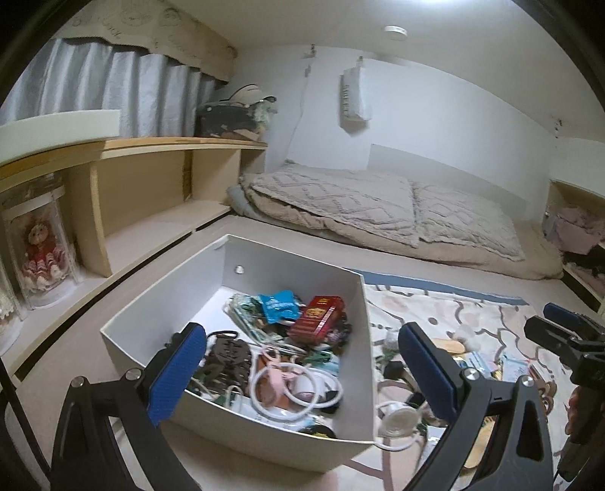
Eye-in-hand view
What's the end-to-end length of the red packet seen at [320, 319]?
About 9.8 cm.
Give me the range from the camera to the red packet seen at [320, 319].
About 33.5 cm.
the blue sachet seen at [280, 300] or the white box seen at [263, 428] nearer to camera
The white box.
